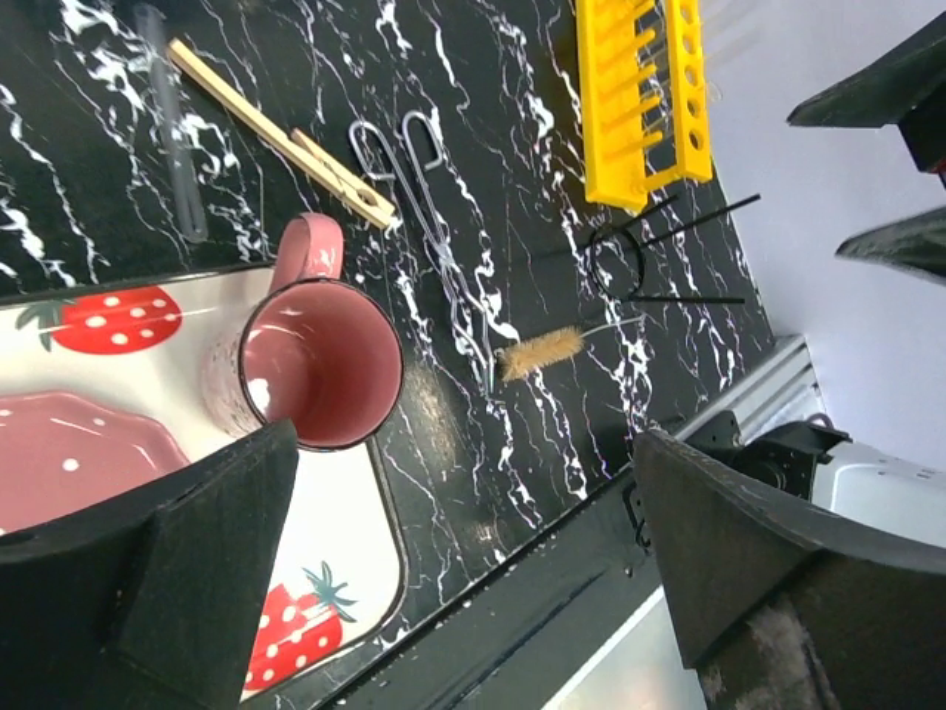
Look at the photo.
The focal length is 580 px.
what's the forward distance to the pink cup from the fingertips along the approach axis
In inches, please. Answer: approx. 6.7 inches
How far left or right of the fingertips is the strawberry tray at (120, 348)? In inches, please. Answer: left 8.3 inches
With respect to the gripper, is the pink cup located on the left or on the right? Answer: left
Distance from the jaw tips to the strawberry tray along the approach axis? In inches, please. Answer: approx. 5.6 inches
